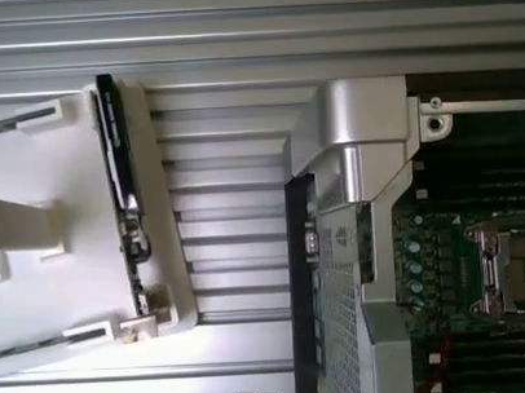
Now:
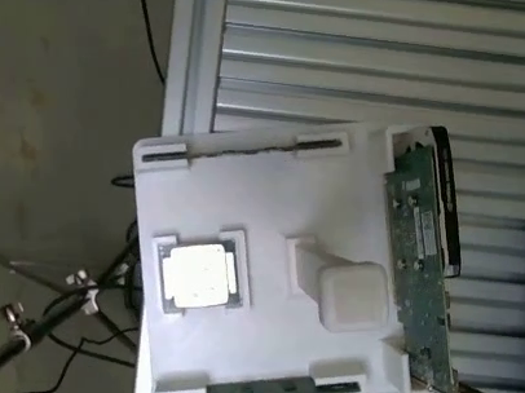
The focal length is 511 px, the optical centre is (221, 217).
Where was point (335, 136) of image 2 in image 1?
[49, 104]
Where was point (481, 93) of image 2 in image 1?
[200, 47]
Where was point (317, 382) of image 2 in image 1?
[66, 332]
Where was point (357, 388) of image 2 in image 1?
[103, 333]
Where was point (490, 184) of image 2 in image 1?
[221, 128]
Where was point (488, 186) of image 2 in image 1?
[219, 131]
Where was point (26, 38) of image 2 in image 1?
out of view
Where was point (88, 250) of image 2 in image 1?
hidden
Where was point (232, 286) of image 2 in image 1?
out of view
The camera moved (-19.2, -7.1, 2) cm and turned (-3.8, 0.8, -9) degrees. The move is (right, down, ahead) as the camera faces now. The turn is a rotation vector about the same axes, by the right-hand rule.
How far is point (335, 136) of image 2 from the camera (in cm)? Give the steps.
Same point in image 1: (49, 104)
Lens distortion: small
Corrected for the turn = (49, 104) rotated by (3.8, -0.8, 9) degrees = (61, 40)
Shift in x = 61 - 335 = -274 px
Pixels from centre = 61 - 221 = -160 px
Depth = (focal length · move right - pixels from centre · move ahead) / shift = (511 · (-19.2) - (-160) · 2) / (-274) = (-9811.2 - (-320)) / (-274) = -9491.2 / (-274) = 34.6 cm
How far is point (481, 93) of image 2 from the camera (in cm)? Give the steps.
Same point in image 1: (200, 47)
Lens distortion: small
Corrected for the turn = (200, 47) rotated by (3.8, -0.8, 9) degrees = (223, 7)
Shift in x = 223 - 481 = -258 px
Pixels from centre = 223 - 221 = 2 px
Depth = (focal length · move right - pixels from centre · move ahead) / shift = (511 · (-19.2) - 2 · 2) / (-258) = (-9811.2 - 4) / (-258) = -9815.2 / (-258) = 38.0 cm
